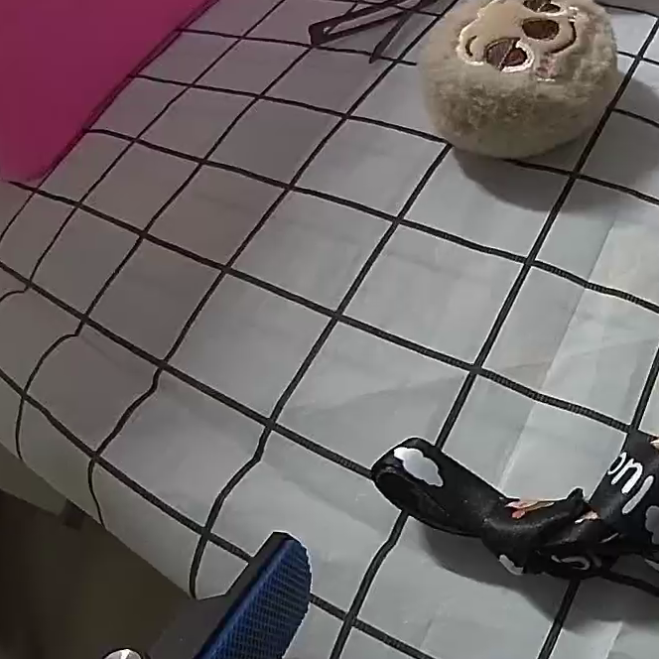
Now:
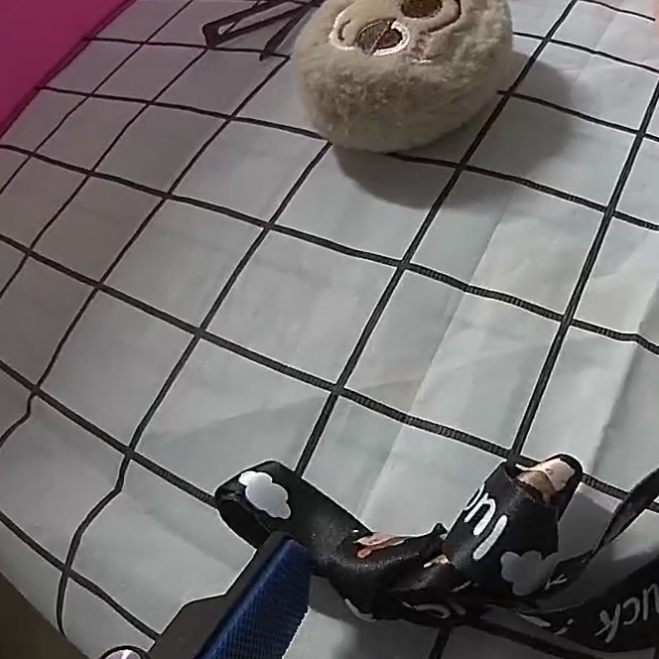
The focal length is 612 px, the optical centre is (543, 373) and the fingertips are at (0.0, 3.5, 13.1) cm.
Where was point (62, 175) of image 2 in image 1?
[171, 162]
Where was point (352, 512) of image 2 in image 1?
[489, 481]
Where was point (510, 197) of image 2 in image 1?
[620, 204]
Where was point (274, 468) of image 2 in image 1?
[419, 444]
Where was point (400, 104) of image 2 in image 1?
[528, 118]
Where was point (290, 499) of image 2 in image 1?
[440, 470]
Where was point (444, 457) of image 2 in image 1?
[574, 431]
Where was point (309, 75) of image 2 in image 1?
[441, 86]
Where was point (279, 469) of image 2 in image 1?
[423, 444]
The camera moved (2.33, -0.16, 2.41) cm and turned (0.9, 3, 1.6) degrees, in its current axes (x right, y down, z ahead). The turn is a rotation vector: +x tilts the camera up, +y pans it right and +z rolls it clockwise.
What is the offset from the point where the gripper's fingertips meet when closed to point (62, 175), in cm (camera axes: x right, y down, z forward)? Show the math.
Match in image 1: (171, 162)
Lens distortion: too large to triangulate
Depth by eye ~ 17.4 cm
Right of the camera ~ -18.8 cm
Down from the camera ~ -7.7 cm
Offset = (right, down, depth) - fingertips = (-18.8, -7.7, 17.4) - (0.0, 3.5, 13.1) = (-18.8, -11.2, 4.3) cm
Would the fingertips close on that exact spot? no
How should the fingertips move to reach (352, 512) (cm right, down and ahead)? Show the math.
Match in image 1: (489, 481)
Lens distortion: too large to triangulate
Depth by eye ~ 13.3 cm
Right of the camera ~ -4.4 cm
Down from the camera ~ 3.2 cm
Offset = (right, down, depth) - fingertips = (-4.4, 3.2, 13.3) - (0.0, 3.5, 13.1) = (-4.4, -0.3, 0.2) cm
Would the fingertips close on that exact spot? maybe
